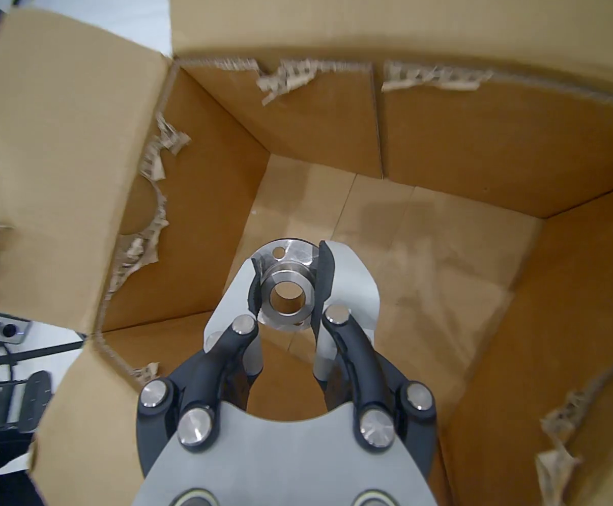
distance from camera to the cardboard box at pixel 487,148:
5.7 in
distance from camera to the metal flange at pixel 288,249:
4.9 in
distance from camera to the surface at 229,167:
9.7 in
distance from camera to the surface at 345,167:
10.4 in
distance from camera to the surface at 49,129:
5.7 in
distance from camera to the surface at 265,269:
4.8 in
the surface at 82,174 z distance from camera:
6.2 in
